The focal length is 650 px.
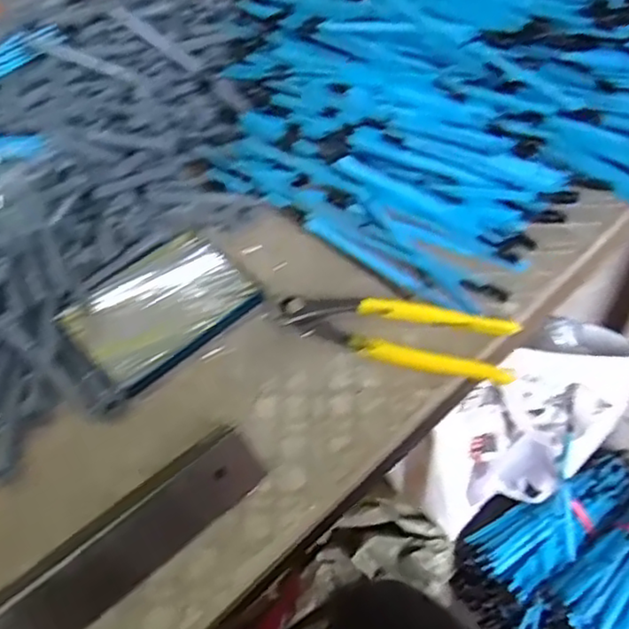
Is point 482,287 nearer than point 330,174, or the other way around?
point 482,287

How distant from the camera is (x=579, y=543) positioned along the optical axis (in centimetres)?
91.3

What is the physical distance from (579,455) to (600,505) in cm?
19.0

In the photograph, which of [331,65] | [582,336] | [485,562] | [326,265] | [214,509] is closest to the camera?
[214,509]

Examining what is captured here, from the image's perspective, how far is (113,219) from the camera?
0.505 m

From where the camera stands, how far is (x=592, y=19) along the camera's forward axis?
1.593 feet

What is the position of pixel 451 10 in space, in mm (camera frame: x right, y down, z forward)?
(115, -256, 550)

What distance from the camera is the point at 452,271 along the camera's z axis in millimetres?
470

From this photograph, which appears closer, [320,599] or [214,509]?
[214,509]

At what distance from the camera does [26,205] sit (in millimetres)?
510

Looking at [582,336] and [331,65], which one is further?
[582,336]

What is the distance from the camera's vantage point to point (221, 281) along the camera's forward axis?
0.494m

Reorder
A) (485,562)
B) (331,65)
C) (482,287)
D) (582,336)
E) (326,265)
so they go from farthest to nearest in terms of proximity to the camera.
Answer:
(485,562)
(582,336)
(331,65)
(326,265)
(482,287)

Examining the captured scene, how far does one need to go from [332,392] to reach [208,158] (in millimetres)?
253

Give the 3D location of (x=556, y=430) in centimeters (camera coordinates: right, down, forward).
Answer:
(31.2, 15.0, 84.0)

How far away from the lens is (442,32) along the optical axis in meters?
0.526

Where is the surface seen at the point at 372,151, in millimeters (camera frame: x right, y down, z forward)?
(48, -135, 538)

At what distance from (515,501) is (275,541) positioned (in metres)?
0.680

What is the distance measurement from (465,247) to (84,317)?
0.279 meters

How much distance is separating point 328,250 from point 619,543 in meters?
0.693

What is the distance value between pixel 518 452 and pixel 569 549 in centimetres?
15.1

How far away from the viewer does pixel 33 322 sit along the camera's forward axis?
0.452m

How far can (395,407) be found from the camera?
42.1cm
